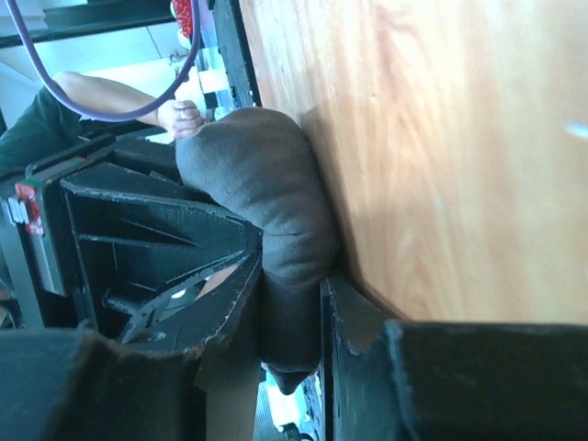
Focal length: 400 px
Input: Please tell me whether the surface at (84,175) or the surface at (306,288) is farther from the camera. Format: JSON
Output: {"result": "surface at (84,175)"}
Input: How far off is the surface at (351,303) from whoever took this picture? In cm, please. Format: JSON
Output: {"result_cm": 9.6}
Input: Hey, which is nearer the camera, the surface at (342,168) or the surface at (225,332)? Format: JSON
Output: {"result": "surface at (225,332)"}
Input: Please report the distance between the lens and the surface at (440,293). In cm, please. Format: JSON
Output: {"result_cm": 7.2}
Input: How far does the camera sit from the surface at (350,37)? In cm, please. Format: JSON
Output: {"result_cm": 8.3}
